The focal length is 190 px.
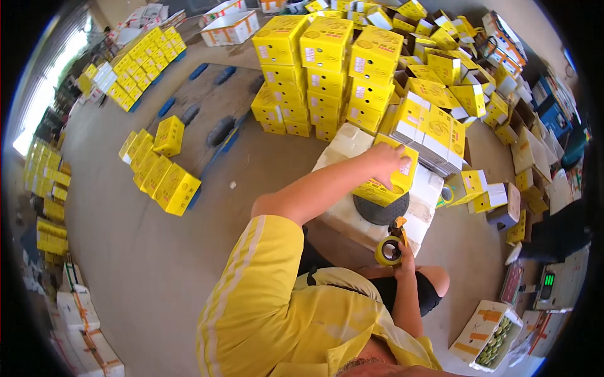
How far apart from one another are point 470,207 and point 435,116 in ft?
2.167

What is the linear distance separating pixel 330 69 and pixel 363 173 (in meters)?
0.452

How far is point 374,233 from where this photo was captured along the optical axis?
0.696 m

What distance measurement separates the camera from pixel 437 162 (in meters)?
0.720

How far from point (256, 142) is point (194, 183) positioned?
18.67 inches

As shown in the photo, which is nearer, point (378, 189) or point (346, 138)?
point (378, 189)

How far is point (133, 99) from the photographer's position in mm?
1285

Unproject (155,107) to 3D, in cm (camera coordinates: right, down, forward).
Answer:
(-132.0, -71.9, 125.2)

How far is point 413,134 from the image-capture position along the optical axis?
2.303ft

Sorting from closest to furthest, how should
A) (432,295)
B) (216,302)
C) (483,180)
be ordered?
(216,302), (432,295), (483,180)

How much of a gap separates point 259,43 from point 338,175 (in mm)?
585

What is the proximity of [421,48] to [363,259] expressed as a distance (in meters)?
1.526

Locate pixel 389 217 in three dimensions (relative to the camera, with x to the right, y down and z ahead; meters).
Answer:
(0.344, 0.121, 0.701)

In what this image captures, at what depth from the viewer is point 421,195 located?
28.23 inches

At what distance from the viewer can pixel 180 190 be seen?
33.25 inches

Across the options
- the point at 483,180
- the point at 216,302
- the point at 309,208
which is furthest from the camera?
the point at 483,180

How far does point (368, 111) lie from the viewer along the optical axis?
745 mm

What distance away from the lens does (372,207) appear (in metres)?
0.715

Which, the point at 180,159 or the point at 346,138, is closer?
the point at 346,138

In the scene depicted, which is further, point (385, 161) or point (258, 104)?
point (258, 104)

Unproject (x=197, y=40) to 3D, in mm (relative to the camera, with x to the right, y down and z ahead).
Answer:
(-1364, -1914, 1694)

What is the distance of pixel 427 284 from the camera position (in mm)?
460

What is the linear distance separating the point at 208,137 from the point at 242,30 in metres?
1.355
